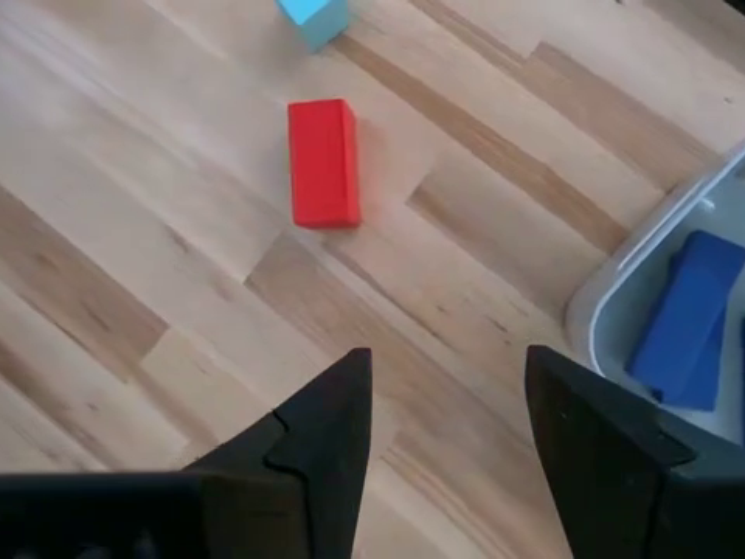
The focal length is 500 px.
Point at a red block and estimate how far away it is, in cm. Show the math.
Position in the image: (323, 121)
Edge pixels: (320, 102), (327, 227)
Apparent span = √((327 - 320)² + (227 - 102)²) = 125 px
Real span ≈ 6.2 cm
Distance = focal length · real span / apparent span = 500 · 6.2 / 125 = 24.8 cm
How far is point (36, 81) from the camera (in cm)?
29.2
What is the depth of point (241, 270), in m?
0.282
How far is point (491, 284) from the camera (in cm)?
27.2
